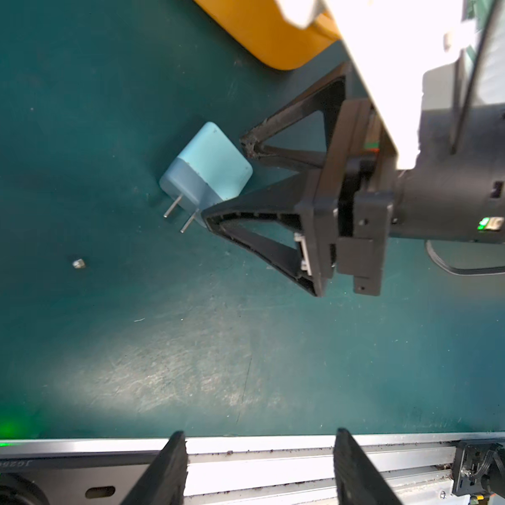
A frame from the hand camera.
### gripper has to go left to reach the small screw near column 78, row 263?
Yes.

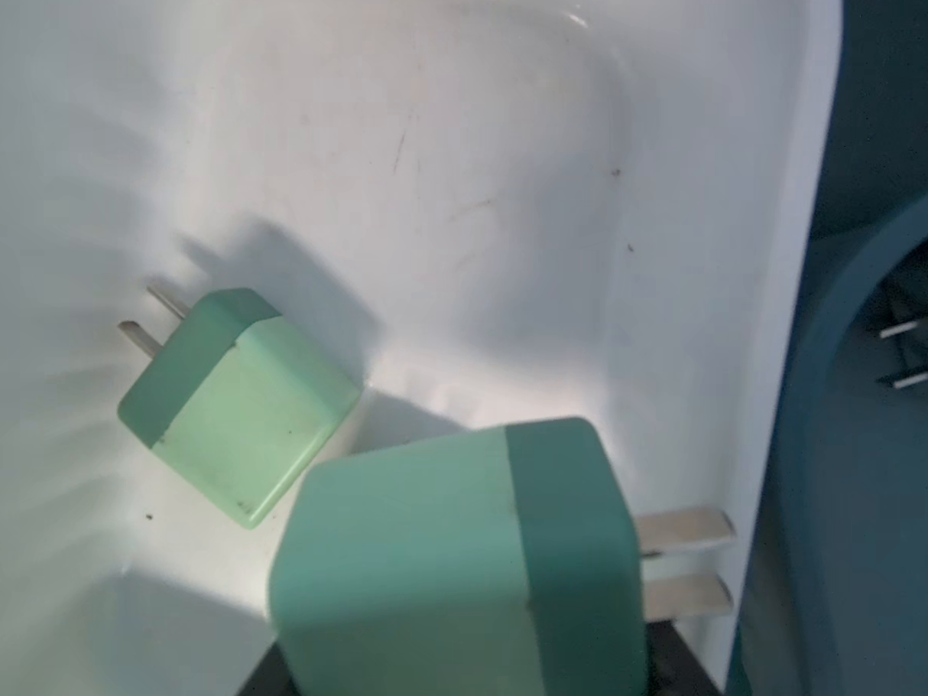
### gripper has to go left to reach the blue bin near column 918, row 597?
No.

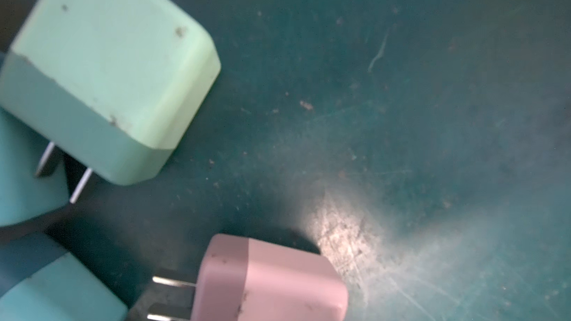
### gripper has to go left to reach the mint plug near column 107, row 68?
Yes.

